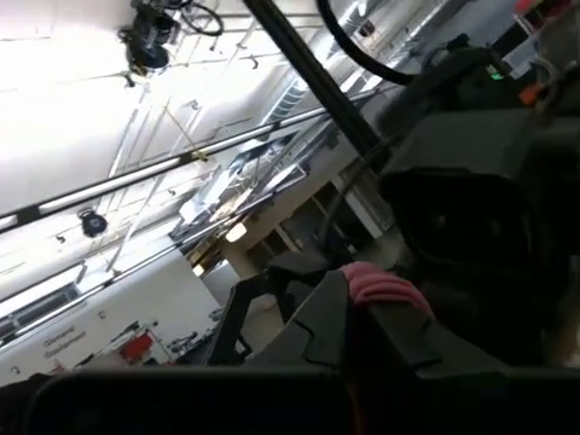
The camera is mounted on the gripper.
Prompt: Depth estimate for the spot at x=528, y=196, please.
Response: About 0.11 meters

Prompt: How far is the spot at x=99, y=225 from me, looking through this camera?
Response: About 4.30 meters

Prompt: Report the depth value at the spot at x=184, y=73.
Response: About 3.34 meters

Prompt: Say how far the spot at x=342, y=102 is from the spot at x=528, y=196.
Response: About 0.58 meters

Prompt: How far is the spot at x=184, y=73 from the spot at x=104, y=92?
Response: About 0.68 meters

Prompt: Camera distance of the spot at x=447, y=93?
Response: About 0.18 meters

